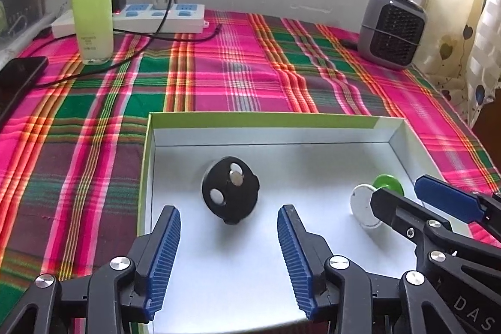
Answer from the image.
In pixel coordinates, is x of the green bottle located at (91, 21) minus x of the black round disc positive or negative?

negative

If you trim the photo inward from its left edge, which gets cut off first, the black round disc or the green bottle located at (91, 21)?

the green bottle

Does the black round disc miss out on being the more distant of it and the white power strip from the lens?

yes

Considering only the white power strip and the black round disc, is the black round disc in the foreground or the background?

the foreground

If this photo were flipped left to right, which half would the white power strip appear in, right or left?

right

